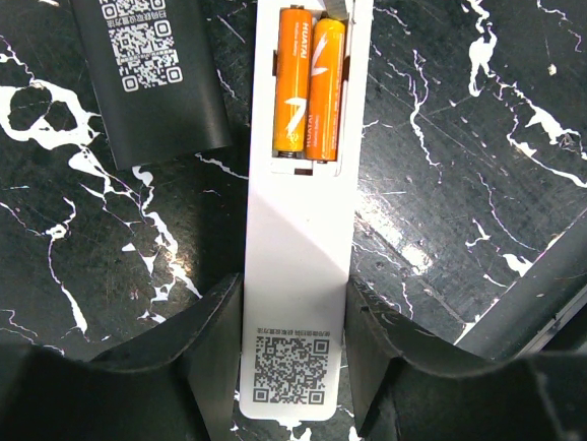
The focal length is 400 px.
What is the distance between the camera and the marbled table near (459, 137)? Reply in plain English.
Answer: It's 15.2 cm away.
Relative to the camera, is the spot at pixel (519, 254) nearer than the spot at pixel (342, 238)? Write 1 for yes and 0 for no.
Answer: 0
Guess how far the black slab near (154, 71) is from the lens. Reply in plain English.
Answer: 12.4 cm, roughly.
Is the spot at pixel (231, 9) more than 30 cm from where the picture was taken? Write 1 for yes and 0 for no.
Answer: 0
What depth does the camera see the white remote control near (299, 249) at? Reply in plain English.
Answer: Approximately 13.0 cm.
